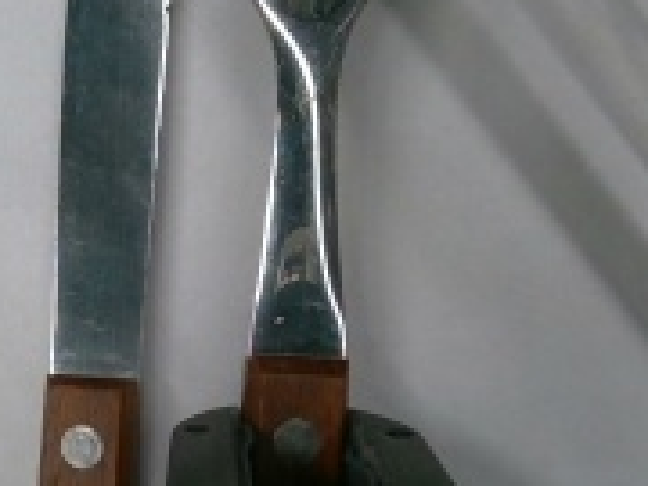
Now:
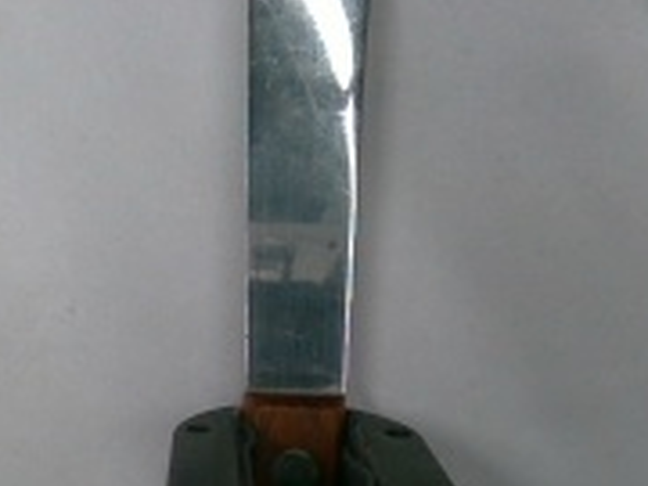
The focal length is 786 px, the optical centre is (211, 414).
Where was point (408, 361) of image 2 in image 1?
[205, 350]
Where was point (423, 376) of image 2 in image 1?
[220, 363]
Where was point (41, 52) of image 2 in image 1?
out of view
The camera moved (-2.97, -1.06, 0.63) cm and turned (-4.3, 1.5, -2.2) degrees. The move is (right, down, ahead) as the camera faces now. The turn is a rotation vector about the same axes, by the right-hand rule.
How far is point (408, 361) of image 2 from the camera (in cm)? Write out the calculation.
Same point in image 1: (205, 350)
Lens distortion: small
With the camera's turn undone = (205, 350) rotated by (4.3, -1.5, 2.2) degrees = (188, 290)
Shift in x = 188 - 408 = -220 px
Pixels from centre = 188 - 211 = -23 px
Depth = (focal length * move right - pixels from centre * move ahead) / shift = (786 * (-2.97) - (-23) * 0.63) / (-220) = (-2334.42 - (-14.49)) / (-220) = -2319.93 / (-220) = 10.5 cm
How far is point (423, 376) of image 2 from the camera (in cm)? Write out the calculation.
Same point in image 1: (220, 363)
Lens distortion: small
With the camera's turn undone = (220, 363) rotated by (4.3, -1.5, 2.2) degrees = (203, 303)
Shift in x = 203 - 423 = -220 px
Pixels from centre = 203 - 211 = -8 px
Depth = (focal length * move right - pixels from centre * move ahead) / shift = (786 * (-2.97) - (-8) * 0.63) / (-220) = (-2334.42 - (-5.04)) / (-220) = -2329.38 / (-220) = 10.6 cm
